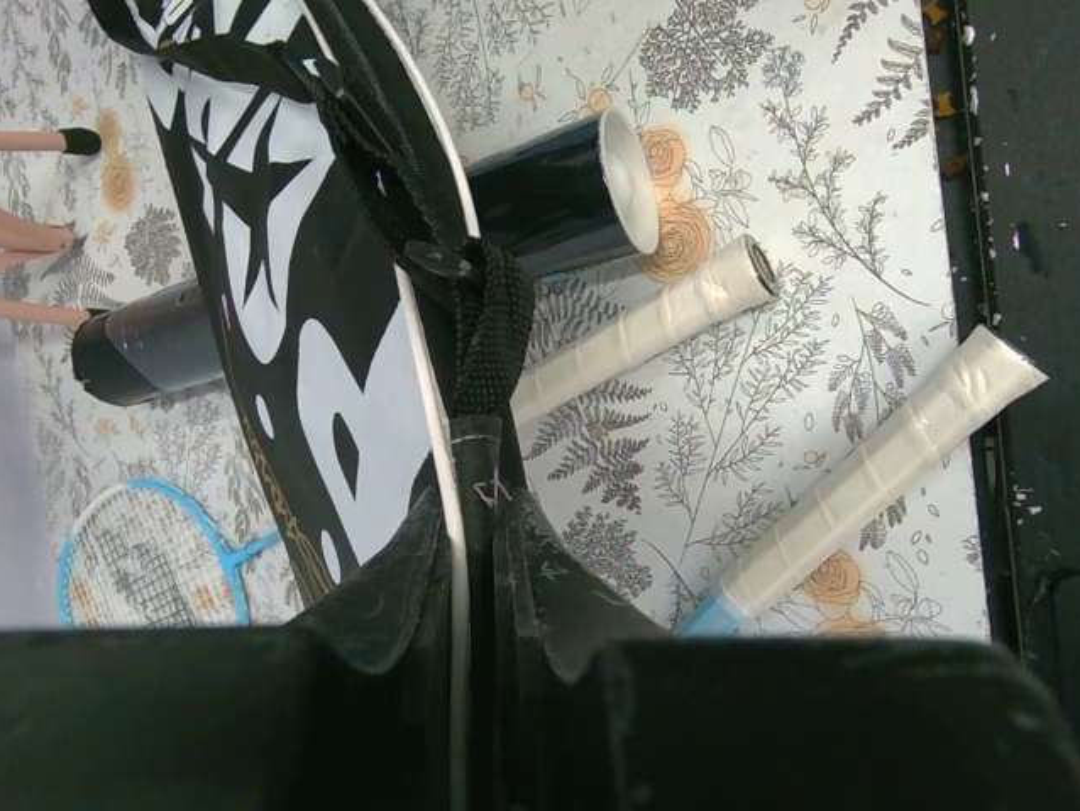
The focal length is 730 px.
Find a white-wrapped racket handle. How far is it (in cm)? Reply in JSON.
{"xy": [987, 373], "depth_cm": 27.6}
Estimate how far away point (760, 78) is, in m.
0.326
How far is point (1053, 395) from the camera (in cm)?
28.7
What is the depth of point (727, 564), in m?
0.361
